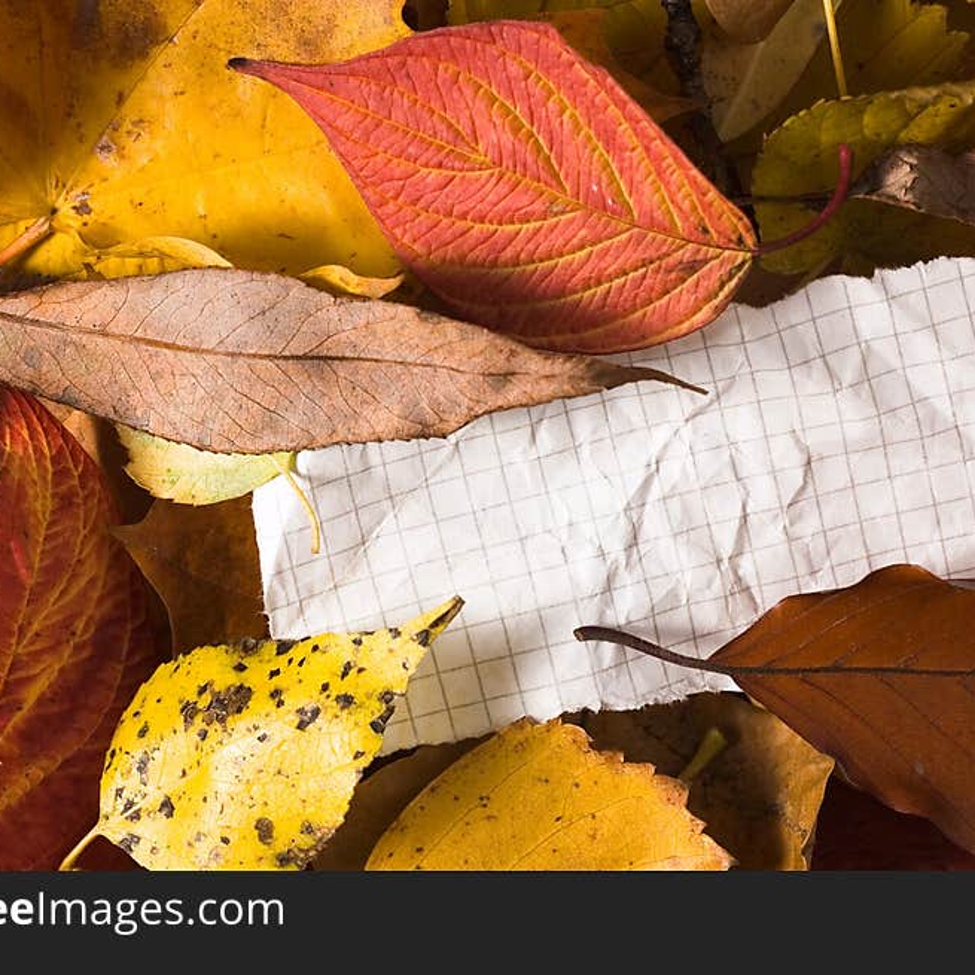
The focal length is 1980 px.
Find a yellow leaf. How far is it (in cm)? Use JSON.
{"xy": [255, 745], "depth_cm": 25.2}
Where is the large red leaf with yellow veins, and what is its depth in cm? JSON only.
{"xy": [526, 186], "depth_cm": 25.4}
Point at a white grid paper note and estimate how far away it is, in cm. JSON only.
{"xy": [688, 497], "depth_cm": 26.4}
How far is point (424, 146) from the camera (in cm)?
25.2
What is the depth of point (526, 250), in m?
0.257
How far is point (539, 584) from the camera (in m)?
0.264
